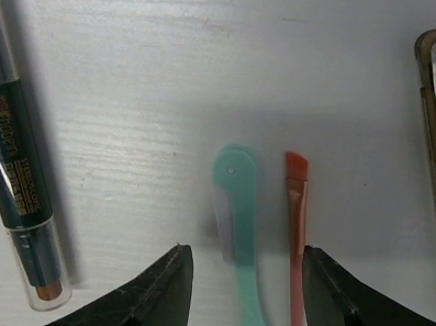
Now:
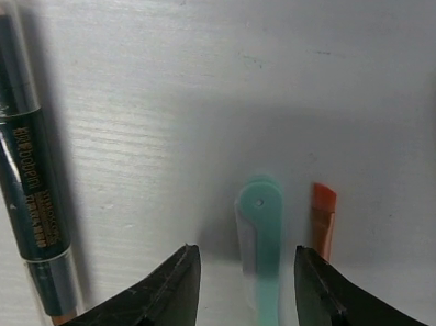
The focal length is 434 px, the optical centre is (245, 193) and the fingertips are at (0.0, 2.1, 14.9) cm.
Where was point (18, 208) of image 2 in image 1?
out of view
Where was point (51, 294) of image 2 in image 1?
[33, 263]
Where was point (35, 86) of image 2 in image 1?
[14, 58]
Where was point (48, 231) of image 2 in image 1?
[29, 199]
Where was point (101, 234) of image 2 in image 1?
[83, 207]
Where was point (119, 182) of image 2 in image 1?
[98, 154]
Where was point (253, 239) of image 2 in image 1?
[227, 207]
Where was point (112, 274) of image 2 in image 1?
[95, 248]
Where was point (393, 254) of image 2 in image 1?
[369, 224]
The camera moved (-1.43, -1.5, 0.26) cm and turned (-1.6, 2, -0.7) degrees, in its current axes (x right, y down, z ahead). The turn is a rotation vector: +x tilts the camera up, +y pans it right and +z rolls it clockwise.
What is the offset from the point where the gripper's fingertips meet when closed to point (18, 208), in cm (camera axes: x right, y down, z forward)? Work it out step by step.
Same point in image 1: out of view, so can't triangulate
Depth ≈ 13.4 cm
Right of the camera = (x - centre x) * depth / focal length = (18 - 245) * 13.4 / 434 = -7.0 cm
Down from the camera = (y - centre y) * depth / focal length = (208 - 193) * 13.4 / 434 = 0.5 cm
From the fingertips = (right, down, depth) - fingertips = (-7.0, 0.5, 13.4) - (0.0, 2.1, 14.9) = (-7.0, -1.6, -1.5) cm
Between the fingers? no
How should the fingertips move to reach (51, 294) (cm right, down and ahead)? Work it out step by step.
Same point in image 1: (33, 263)
Lens distortion: small
With the camera's turn undone = (33, 263) rotated by (1.6, -2, 0.7) degrees = (14, 249)
Parallax in y = 249 - 294 = -45 px
Pixels from centre = 249 - 193 = 56 px
Depth = (focal length * move down - pixels from centre * move ahead) / parallax = (434 * (-1.5) - 56 * 0.26) / (-45) = (-651 - 14.56) / (-45) = -665.56 / (-45) = 14.8 cm
Right of the camera = (x - centre x) * depth / focal length = (51 - 245) * 14.8 / 434 = -6.6 cm
Down from the camera = (y - centre y) * depth / focal length = (294 - 193) * 14.8 / 434 = 3.4 cm
From the fingertips = (right, down, depth) - fingertips = (-6.6, 3.4, 14.8) - (0.0, 2.1, 14.9) = (-6.6, 1.3, -0.1) cm
Between the fingers? no
